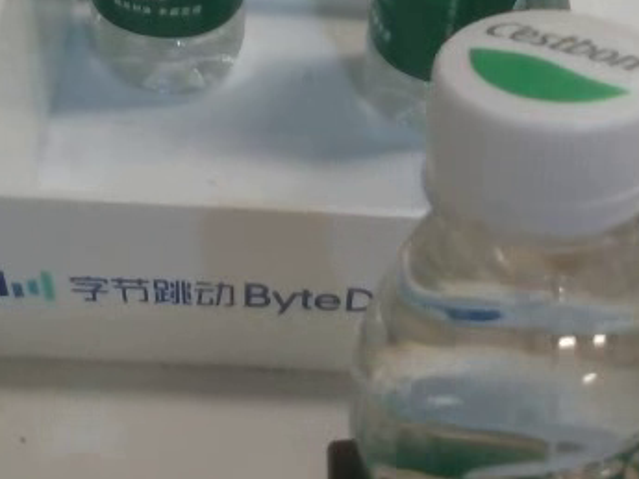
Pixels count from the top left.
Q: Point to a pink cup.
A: The camera can't see the pink cup from here.
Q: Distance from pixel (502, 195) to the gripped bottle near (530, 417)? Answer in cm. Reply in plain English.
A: Between the gripped bottle near (530, 417) and pixel (502, 195), the distance is 3.2 centimeters.
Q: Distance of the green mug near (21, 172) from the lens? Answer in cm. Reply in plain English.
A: This photo doesn't show any green mug.
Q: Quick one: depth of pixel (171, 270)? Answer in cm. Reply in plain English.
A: The distance from the camera to pixel (171, 270) comes out to 33.7 centimeters.
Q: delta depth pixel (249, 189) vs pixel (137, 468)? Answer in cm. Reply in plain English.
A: Behind pixel (137, 468), at a greater camera distance, sits pixel (249, 189), by 8.1 centimeters.
